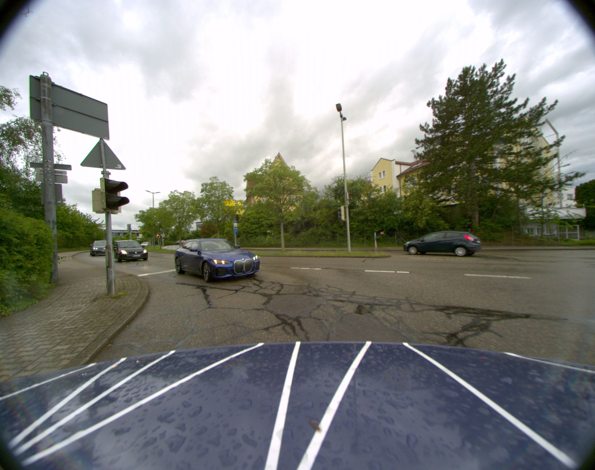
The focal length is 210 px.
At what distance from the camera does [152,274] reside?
31.6 feet

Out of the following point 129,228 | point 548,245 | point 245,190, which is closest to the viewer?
point 245,190

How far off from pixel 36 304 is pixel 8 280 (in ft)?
2.98

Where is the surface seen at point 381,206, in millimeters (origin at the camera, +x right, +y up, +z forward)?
(8519, 3195, 21424)

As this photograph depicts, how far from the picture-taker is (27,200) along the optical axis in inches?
282

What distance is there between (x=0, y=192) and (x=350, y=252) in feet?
48.3

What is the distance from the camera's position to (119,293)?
5932 mm

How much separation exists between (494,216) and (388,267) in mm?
19396

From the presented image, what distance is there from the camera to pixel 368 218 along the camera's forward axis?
21.9m

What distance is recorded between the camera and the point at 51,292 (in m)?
5.48

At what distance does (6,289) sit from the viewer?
4.05m

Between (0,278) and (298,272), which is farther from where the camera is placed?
(298,272)

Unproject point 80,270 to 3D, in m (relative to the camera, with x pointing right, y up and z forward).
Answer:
(-11.42, -1.74, 10.93)

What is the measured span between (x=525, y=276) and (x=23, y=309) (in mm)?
12399

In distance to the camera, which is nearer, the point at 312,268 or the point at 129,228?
the point at 312,268

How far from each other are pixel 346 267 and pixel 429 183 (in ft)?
51.5

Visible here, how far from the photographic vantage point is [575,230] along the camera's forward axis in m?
30.0

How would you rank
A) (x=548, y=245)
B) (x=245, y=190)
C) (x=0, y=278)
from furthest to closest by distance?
(x=548, y=245) → (x=245, y=190) → (x=0, y=278)

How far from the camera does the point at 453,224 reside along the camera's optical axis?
20248mm

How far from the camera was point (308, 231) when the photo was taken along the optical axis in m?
25.7

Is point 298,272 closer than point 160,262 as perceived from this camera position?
Yes

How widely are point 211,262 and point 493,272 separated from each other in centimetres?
894

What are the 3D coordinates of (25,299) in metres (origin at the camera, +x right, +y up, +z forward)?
(-6.04, -1.38, 4.61)
